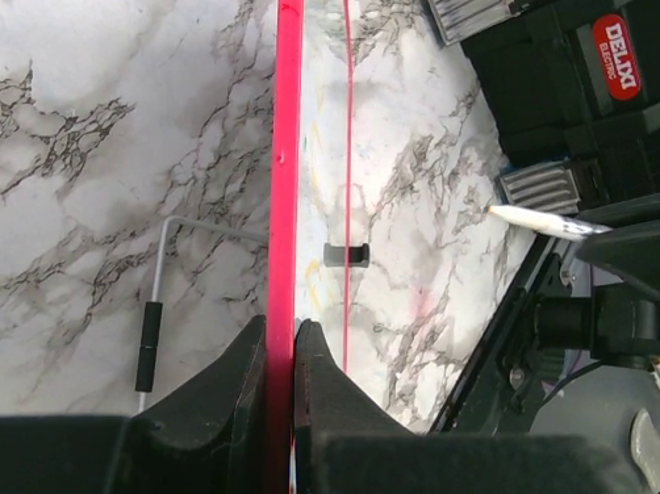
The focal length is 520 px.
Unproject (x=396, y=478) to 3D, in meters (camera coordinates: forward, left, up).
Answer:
(0.037, -0.005, -0.017)

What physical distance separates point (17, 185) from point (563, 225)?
27.1cm

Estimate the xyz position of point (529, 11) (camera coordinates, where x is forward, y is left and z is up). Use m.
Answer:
(0.490, -0.182, 0.216)

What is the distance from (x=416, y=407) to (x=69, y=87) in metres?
0.38

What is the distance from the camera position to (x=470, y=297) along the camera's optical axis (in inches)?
21.64

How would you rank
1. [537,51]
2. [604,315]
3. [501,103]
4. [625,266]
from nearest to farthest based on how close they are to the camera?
[625,266] → [537,51] → [604,315] → [501,103]

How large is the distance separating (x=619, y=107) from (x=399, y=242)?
0.25 metres

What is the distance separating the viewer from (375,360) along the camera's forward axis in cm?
44.1

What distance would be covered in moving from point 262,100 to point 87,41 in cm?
12.4

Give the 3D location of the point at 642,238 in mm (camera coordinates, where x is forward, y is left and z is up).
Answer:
(239, -141, 4)

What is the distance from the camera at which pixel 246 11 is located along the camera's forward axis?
37.2 centimetres

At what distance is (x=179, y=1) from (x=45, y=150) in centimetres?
13.7

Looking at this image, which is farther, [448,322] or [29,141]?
[448,322]

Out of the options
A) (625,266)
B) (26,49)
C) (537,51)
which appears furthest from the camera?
(537,51)

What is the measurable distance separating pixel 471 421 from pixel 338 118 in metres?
0.34

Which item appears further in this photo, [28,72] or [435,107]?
[435,107]

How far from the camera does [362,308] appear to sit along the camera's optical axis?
0.43 meters

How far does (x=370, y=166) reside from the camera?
45.4 cm

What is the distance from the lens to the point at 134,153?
0.31 meters

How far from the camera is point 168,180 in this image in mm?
320

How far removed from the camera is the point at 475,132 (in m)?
0.58

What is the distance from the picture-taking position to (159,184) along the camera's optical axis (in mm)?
316

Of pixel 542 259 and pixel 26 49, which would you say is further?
pixel 542 259
